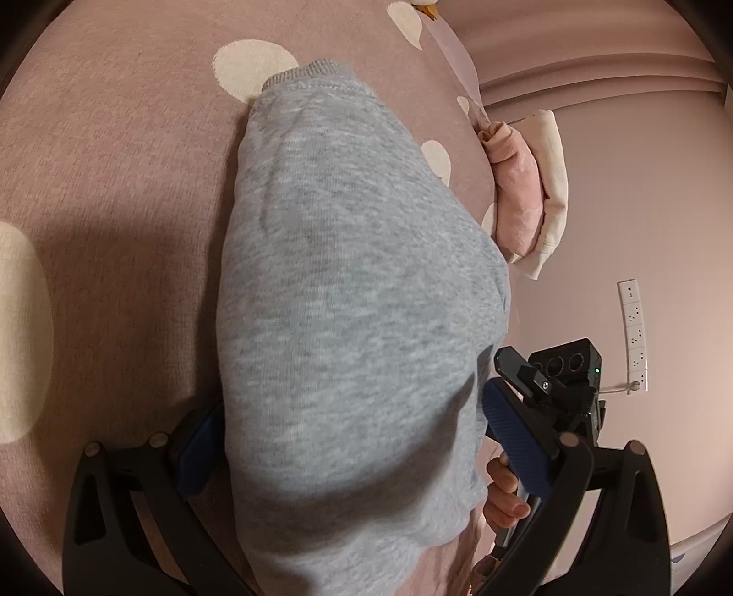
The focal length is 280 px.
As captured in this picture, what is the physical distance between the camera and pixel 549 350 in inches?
9.79

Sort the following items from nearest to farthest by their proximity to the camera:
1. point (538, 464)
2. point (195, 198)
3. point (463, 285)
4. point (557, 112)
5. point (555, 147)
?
point (538, 464)
point (195, 198)
point (463, 285)
point (555, 147)
point (557, 112)

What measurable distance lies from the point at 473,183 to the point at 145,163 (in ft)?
1.18

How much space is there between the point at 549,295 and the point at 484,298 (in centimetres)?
104.4

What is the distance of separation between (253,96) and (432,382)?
0.543 feet

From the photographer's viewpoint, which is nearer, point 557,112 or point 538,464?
point 538,464

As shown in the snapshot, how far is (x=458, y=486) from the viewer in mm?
101

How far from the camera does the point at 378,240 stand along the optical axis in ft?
0.28

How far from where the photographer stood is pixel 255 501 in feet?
0.20

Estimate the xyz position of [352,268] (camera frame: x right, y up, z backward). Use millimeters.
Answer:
(-4, 9, -78)

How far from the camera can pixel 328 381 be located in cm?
7.1

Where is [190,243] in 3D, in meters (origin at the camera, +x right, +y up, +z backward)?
(-0.067, 0.022, -0.091)

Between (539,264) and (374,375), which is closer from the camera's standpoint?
(374,375)

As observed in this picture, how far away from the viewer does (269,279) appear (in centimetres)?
7.4

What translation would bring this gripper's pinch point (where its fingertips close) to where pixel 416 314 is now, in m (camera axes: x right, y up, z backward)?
(0.016, 0.031, 0.042)

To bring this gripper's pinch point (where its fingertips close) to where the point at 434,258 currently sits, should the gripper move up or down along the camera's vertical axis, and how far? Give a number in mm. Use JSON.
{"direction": "up", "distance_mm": 51}

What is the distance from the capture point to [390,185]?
0.320ft

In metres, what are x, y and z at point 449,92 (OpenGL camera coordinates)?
(0.103, 0.263, -0.273)

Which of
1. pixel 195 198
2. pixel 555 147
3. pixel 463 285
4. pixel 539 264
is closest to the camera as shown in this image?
pixel 195 198

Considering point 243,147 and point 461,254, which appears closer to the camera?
point 243,147

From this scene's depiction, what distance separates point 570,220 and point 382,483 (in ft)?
4.03

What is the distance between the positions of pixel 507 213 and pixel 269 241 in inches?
16.88

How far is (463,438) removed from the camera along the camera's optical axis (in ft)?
0.34

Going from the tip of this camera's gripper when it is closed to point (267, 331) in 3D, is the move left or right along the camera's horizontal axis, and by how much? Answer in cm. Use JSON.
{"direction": "left", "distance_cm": 2.6}

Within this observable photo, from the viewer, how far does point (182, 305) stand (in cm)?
8.7

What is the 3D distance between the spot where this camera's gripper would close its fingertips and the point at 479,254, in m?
0.09
